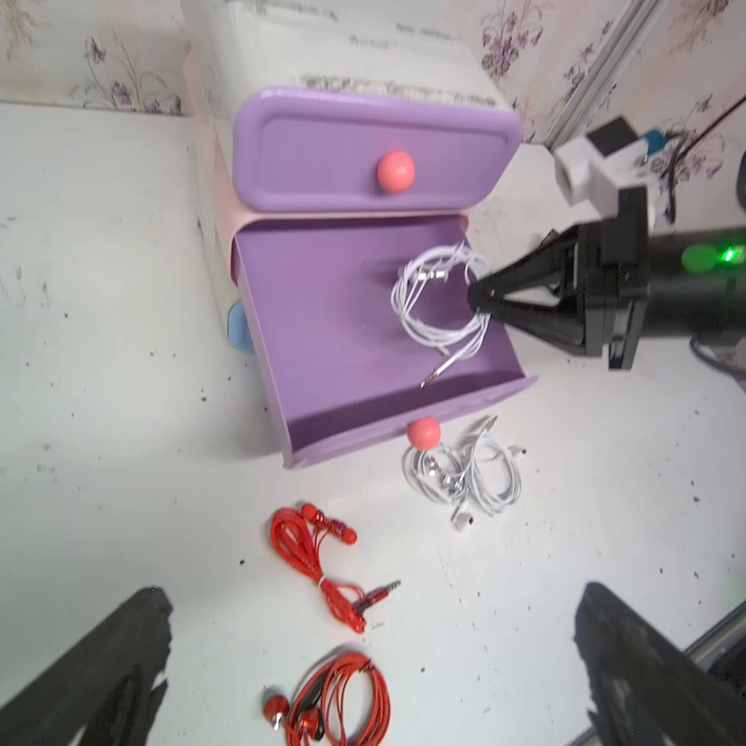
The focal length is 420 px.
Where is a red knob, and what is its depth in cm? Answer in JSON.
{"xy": [394, 174], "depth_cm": 26.0}
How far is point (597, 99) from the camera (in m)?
0.787
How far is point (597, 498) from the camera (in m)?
0.423
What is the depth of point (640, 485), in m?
0.448
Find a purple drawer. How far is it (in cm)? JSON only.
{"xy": [315, 141], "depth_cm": 23.7}
